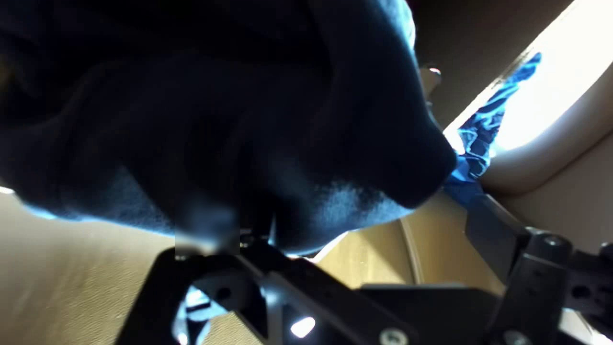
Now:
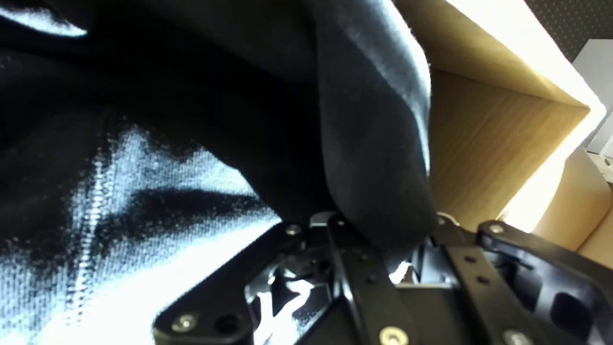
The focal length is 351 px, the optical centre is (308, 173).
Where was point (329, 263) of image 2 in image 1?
on the gripper
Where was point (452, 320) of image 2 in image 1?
on the gripper
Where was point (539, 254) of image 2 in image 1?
on the gripper
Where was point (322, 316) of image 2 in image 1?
on the gripper
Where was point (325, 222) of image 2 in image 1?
on the gripper
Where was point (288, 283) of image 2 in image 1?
moved
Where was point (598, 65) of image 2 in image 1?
out of view
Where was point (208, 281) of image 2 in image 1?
on the gripper
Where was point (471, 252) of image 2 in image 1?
on the gripper
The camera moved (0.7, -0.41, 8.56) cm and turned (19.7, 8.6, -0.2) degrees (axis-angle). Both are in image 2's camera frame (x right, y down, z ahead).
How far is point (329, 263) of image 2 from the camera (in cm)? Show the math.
Same point in image 1: it moves with the camera, so can't triangulate
Depth by eye ≈ 12.2 cm
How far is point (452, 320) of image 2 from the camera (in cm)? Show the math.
Same point in image 1: it moves with the camera, so can't triangulate
Depth by eye ≈ 8.5 cm
